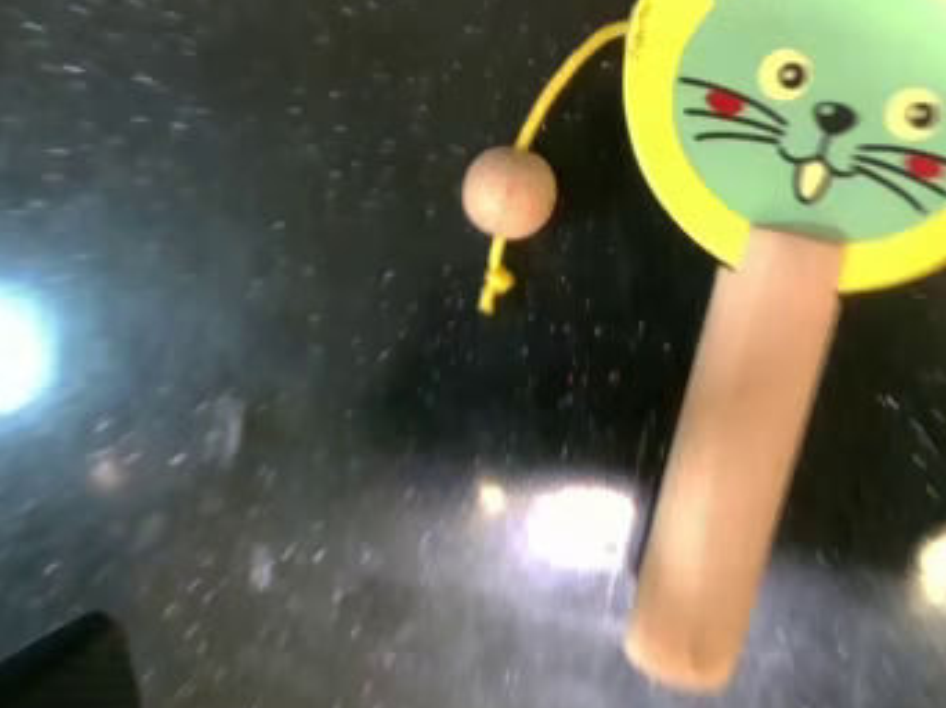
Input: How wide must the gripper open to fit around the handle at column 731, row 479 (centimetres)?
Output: 1.5 centimetres
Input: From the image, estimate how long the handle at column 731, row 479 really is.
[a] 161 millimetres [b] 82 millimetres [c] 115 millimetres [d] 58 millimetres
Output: [d]
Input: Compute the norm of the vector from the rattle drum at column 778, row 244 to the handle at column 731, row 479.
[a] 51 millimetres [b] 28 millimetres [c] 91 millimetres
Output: [b]
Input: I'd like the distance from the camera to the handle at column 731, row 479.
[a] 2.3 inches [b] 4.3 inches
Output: [b]
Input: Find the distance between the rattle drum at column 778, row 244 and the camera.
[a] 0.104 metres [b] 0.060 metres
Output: [a]
